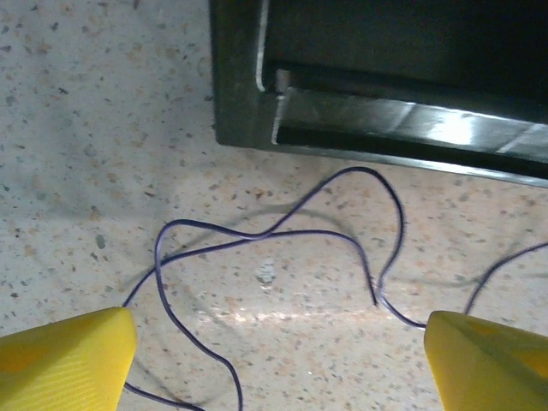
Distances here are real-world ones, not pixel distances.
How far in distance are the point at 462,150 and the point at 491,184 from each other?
0.182 feet

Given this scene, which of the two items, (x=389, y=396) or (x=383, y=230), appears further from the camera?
(x=389, y=396)

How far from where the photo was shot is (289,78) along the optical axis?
6.8cm

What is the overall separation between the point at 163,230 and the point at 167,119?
0.04m

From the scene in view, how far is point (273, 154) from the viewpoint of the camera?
12.0cm

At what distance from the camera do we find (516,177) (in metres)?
0.09

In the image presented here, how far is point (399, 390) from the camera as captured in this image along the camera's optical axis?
15.4 cm

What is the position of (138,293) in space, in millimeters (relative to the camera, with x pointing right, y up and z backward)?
(-54, -35, -131)

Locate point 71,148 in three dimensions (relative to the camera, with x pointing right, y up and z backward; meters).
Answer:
(-0.070, 0.019, -0.114)

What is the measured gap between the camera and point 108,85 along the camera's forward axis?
10.9 cm

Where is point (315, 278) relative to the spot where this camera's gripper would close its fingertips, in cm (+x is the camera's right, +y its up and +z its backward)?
(1.5, 0.5, -4.2)

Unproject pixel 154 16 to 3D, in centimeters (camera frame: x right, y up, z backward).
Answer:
(-3.8, 6.0, -10.5)

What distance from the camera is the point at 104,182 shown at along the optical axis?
0.12m

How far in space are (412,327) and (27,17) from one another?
18.1 cm

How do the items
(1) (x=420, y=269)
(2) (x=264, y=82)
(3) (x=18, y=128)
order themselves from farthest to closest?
(1) (x=420, y=269), (3) (x=18, y=128), (2) (x=264, y=82)

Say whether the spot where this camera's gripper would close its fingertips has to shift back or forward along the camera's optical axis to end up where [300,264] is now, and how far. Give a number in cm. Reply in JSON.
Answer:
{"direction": "forward", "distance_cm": 3.9}

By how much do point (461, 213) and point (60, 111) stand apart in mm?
152

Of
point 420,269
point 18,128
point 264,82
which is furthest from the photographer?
point 420,269

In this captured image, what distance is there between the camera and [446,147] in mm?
86

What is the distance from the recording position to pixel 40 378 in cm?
5.9

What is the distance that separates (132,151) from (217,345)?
8.5 cm

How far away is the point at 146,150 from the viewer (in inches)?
4.56

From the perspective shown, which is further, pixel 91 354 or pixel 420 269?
pixel 420 269

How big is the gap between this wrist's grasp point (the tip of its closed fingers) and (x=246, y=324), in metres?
0.05

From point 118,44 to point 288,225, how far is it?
8.4cm

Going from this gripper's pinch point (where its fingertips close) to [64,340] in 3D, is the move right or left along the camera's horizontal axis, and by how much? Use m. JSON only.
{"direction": "left", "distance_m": 0.046}

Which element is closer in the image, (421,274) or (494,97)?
(494,97)
